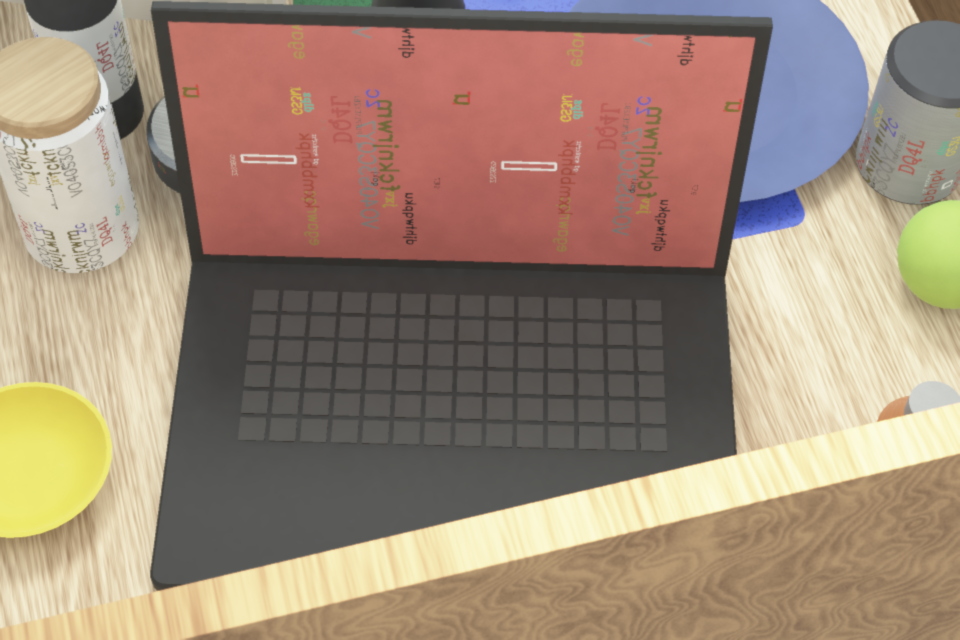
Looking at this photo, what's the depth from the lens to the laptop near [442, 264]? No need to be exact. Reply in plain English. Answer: The distance from the camera to the laptop near [442, 264] is 115 cm.
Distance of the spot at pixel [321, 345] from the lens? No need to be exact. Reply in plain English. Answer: From where the picture was taken, the spot at pixel [321, 345] is about 112 cm away.
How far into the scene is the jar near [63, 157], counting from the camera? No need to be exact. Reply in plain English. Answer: The depth of the jar near [63, 157] is 106 cm.
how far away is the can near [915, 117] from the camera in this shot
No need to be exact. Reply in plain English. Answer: The can near [915, 117] is at a depth of 113 cm.
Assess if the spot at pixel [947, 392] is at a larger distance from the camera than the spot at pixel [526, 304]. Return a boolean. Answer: false
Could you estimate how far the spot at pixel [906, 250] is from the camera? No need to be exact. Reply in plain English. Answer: Seen from the camera, the spot at pixel [906, 250] lies at a depth of 113 cm.
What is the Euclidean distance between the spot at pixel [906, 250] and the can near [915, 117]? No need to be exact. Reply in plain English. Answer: A straight line from the spot at pixel [906, 250] to the can near [915, 117] would be 9 cm long.
